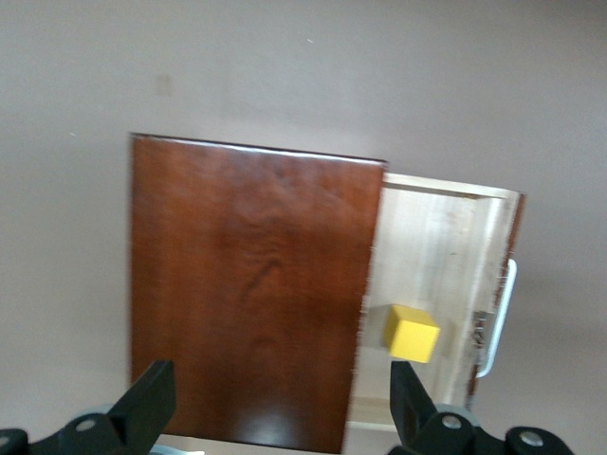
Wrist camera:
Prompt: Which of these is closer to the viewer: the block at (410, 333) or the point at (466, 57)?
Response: Of the point at (466, 57) and the block at (410, 333), the one nearer the lens is the block at (410, 333).

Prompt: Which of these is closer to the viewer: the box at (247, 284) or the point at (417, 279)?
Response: Of the point at (417, 279) and the box at (247, 284), the one nearer the lens is the box at (247, 284).

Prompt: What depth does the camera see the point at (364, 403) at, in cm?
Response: Measured from the camera, the point at (364, 403) is 49.3 centimeters away.

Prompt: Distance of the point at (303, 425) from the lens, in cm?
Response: Measured from the camera, the point at (303, 425) is 41.8 centimeters away.

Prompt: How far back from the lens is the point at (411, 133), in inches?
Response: The depth of the point at (411, 133) is 21.7 inches.

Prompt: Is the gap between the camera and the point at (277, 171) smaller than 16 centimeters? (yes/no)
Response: no

